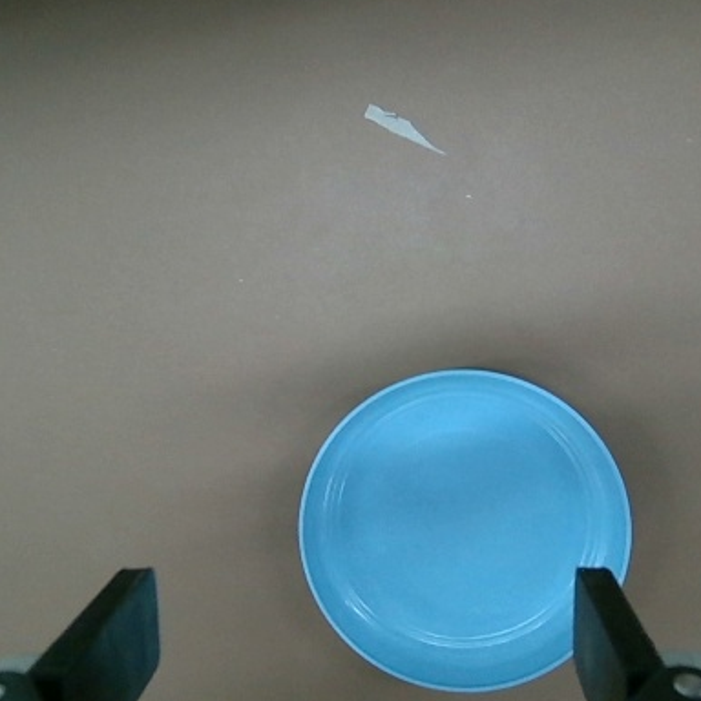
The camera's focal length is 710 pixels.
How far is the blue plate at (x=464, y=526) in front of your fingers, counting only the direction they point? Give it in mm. 269
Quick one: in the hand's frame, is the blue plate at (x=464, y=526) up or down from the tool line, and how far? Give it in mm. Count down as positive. 93
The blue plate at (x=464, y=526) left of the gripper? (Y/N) N.
